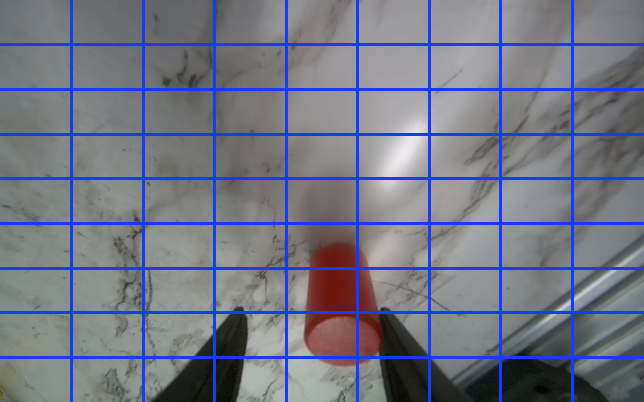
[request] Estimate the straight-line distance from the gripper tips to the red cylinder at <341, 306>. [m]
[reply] My estimate: 0.022 m.
